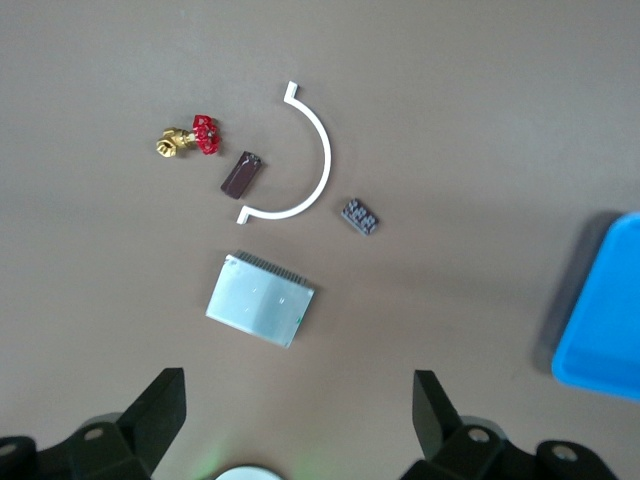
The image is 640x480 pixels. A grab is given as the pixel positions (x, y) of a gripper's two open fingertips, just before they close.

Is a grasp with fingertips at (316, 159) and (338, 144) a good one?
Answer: Yes

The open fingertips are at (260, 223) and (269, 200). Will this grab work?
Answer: Yes

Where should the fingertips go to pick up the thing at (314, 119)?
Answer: [[314, 175], [333, 183]]

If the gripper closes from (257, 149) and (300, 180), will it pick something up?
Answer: No

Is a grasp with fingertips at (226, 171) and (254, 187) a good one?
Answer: Yes

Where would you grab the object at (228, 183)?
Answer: [[229, 164], [258, 185]]

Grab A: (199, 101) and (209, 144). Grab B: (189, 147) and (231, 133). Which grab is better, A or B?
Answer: B

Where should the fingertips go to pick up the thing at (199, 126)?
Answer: [[198, 100], [219, 168]]

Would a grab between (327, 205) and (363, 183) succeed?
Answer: No

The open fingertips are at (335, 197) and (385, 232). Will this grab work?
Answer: Yes

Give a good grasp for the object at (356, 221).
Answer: [[347, 228], [371, 202]]

